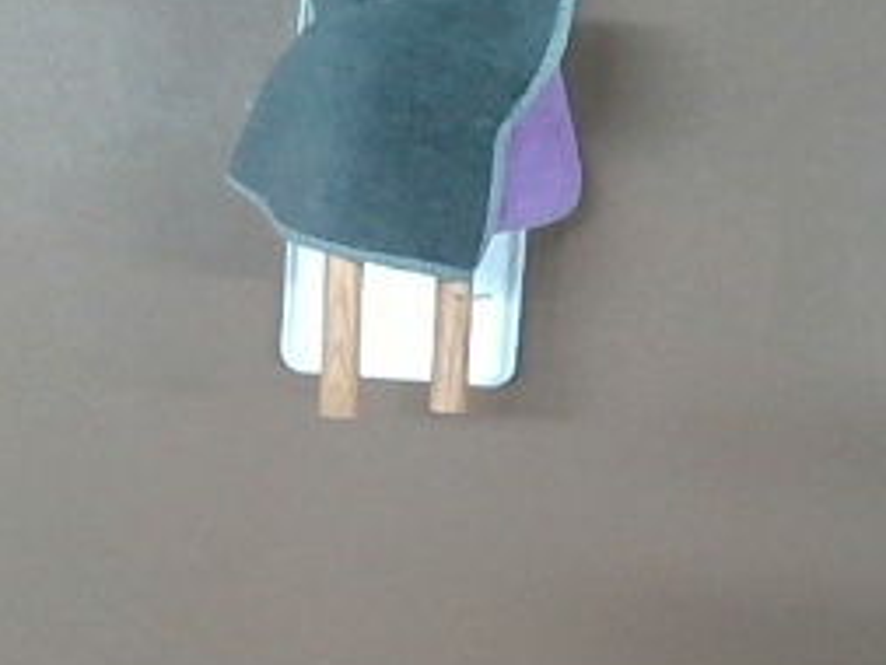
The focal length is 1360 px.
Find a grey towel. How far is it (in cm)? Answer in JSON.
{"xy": [383, 117], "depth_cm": 47.2}
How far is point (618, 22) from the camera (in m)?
0.59
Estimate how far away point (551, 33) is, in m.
0.48
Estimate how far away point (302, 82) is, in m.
0.47
